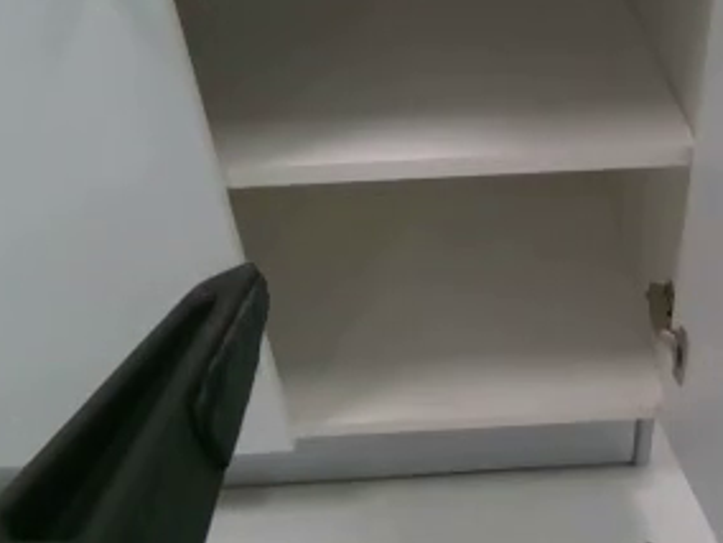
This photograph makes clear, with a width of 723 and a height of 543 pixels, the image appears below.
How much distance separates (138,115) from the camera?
636 millimetres

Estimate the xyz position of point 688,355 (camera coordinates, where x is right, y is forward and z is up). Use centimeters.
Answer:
(28.1, 68.4, -7.3)

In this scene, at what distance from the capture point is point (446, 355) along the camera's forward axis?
867 mm

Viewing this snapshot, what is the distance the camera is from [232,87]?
0.784 m

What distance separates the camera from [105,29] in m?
0.602

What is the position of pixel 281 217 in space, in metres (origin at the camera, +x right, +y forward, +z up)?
(-0.091, 1.056, 0.063)

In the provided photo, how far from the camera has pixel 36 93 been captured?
25.02 inches

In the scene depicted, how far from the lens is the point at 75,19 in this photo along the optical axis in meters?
0.600

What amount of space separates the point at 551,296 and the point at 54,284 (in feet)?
1.564

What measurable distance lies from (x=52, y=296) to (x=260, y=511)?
1.015ft

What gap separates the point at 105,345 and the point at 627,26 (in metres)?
0.563

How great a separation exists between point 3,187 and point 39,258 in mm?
64

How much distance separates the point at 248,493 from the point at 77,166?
406 millimetres

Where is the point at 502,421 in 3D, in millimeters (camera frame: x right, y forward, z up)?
(137, 797, -146)

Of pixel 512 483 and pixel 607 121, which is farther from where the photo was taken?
pixel 512 483

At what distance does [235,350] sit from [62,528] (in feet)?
0.109

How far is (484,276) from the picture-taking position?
3.069 ft

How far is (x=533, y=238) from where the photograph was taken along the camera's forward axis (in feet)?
3.160

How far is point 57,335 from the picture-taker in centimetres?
76.6

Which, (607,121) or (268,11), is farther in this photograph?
(268,11)

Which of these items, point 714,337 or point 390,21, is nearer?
point 714,337
